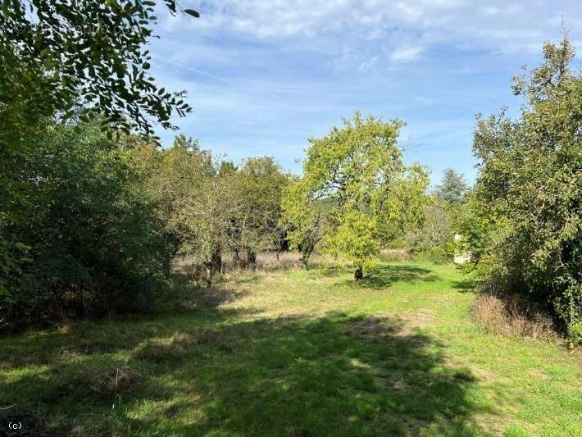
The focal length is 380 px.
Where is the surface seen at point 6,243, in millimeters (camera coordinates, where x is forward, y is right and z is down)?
(4773, -3571, 319)

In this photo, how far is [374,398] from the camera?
7.27m

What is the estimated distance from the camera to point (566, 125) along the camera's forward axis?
10477 mm

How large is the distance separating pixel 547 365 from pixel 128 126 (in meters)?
10.4

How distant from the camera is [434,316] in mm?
14195

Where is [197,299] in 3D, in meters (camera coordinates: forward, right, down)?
(17.95, -4.44, 3.84)

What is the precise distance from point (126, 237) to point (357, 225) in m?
10.6

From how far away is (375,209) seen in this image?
19344mm

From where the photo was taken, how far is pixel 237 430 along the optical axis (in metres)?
6.12

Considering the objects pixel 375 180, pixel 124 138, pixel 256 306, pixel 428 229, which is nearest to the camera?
pixel 256 306

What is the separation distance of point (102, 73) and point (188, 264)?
24.2m

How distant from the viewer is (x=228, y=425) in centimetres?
624

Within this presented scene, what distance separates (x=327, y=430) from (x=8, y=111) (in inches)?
241

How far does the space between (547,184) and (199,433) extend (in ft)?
33.0

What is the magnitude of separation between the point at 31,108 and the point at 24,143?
628 millimetres

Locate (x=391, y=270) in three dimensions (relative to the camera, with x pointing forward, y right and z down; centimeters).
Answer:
(2958, 782, 402)

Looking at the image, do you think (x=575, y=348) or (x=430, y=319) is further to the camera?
(x=430, y=319)

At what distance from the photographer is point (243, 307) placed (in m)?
16.3

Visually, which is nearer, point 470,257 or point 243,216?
point 470,257

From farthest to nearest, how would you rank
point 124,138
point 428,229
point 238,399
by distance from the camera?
point 428,229 → point 124,138 → point 238,399

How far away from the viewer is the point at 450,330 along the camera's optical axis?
12.3 meters

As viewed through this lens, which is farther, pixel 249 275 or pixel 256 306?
pixel 249 275

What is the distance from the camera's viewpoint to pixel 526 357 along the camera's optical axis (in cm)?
964
